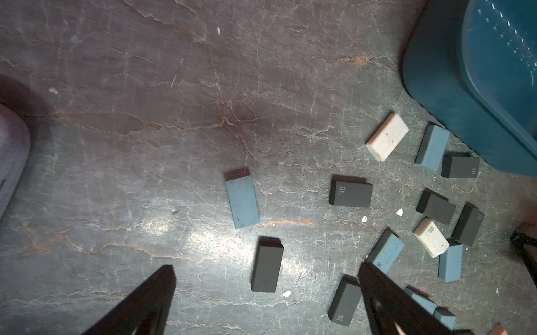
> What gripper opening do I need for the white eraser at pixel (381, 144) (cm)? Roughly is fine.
3 cm
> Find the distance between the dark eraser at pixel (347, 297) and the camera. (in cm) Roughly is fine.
21 cm
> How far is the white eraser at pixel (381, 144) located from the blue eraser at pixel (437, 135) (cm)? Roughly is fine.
7 cm
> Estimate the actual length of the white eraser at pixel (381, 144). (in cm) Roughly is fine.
5 cm
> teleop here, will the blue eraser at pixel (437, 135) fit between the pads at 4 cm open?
yes
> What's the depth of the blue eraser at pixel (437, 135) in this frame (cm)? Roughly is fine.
21 cm
